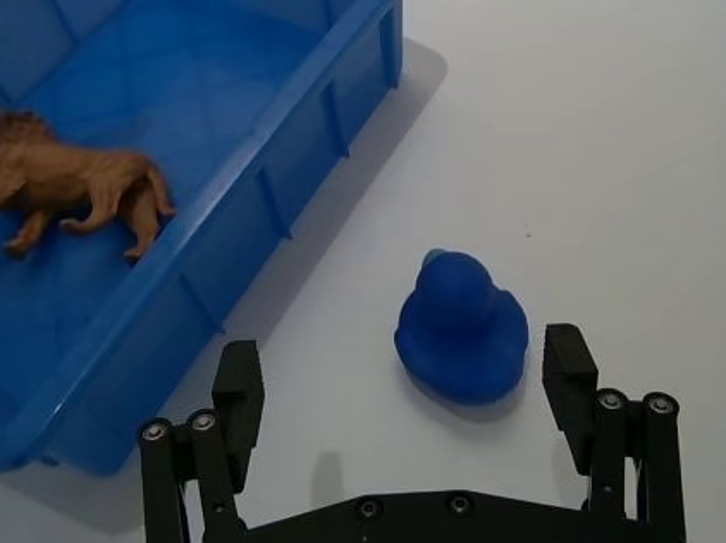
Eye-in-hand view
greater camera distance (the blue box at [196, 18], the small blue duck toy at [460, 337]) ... blue box
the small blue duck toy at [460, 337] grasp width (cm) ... 4
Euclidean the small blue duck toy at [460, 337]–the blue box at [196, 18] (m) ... 0.23
